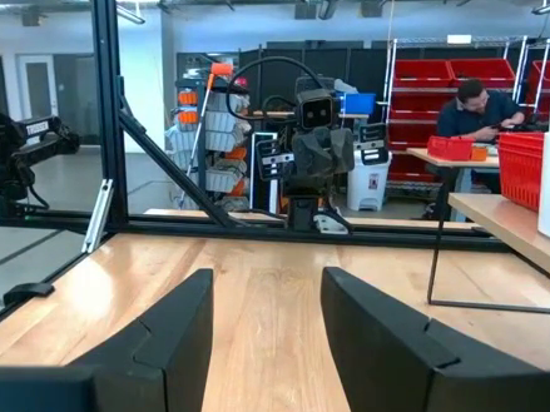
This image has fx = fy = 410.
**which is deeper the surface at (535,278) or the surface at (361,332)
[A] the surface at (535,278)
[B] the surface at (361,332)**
A

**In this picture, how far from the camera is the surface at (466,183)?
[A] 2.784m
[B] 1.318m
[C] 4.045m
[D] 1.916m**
A

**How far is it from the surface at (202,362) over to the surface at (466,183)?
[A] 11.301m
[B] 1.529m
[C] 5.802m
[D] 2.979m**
D

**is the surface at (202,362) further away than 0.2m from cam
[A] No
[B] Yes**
A

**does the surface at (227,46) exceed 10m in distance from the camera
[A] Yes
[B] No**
B

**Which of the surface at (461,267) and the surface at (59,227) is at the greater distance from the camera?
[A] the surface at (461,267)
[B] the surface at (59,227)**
B

